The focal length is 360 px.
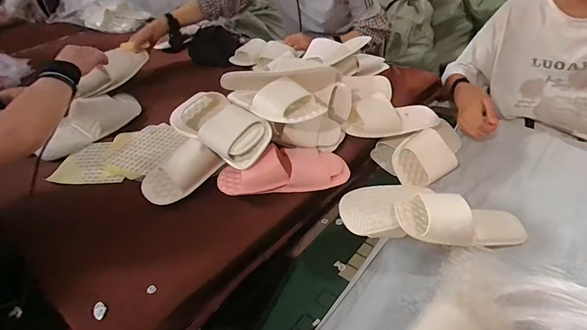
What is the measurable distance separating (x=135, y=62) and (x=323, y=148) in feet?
2.45

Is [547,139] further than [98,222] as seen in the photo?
Yes

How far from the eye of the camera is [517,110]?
1.11m

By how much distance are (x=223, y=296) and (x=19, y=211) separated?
0.48m

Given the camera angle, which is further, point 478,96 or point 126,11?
point 126,11

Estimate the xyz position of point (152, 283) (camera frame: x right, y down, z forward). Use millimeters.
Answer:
(-207, 175, 533)

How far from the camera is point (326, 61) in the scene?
0.88 m

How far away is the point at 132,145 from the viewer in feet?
2.83

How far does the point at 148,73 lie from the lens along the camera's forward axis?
1216 mm

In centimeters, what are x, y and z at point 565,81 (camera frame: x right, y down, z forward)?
(76.1, -23.3, 102.7)

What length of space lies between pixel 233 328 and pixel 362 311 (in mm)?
212

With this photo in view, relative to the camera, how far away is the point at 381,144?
0.89 metres

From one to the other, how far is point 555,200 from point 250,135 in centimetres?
64.4

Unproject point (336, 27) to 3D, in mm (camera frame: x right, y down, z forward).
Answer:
(151, -483, 1289)

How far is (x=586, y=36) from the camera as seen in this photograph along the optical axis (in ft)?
3.14

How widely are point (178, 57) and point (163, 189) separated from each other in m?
0.77

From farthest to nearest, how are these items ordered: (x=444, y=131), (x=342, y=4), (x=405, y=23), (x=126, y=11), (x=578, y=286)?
(x=405, y=23), (x=126, y=11), (x=342, y=4), (x=444, y=131), (x=578, y=286)

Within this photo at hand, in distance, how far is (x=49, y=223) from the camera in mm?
750

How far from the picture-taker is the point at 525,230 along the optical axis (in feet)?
2.26

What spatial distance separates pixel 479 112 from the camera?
2.644 feet

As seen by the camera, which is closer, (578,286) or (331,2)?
(578,286)

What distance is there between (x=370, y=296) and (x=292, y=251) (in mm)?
168

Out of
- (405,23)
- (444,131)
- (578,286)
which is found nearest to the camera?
(578,286)
